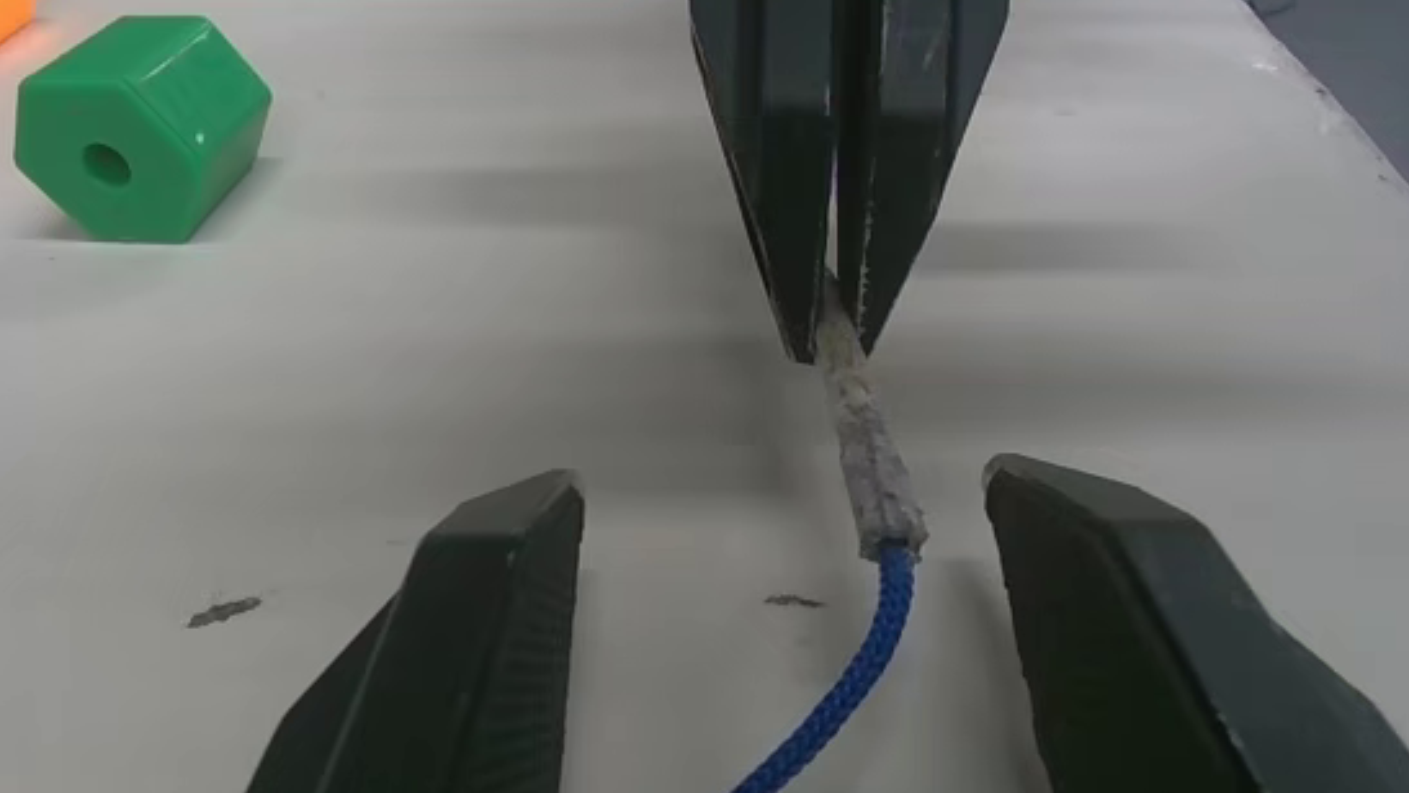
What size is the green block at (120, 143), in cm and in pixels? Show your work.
Physical size: about 3.9 cm
Edges: (62, 206), (221, 37)
Size in pixels = sqrt((221 - 62)^2 + (206 - 37)^2) = 232 px
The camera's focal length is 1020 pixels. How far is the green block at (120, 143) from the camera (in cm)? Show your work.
Depth = focal length * physical size / size in pixels = 1020 * 3.9 / 232 = 17.1 cm
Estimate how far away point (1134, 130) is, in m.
0.191
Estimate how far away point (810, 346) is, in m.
0.119
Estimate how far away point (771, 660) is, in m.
0.105
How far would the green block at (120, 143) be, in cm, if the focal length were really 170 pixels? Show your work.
Depth = focal length * physical size / size in pixels = 170 * 3.9 / 232 = 2.9 cm
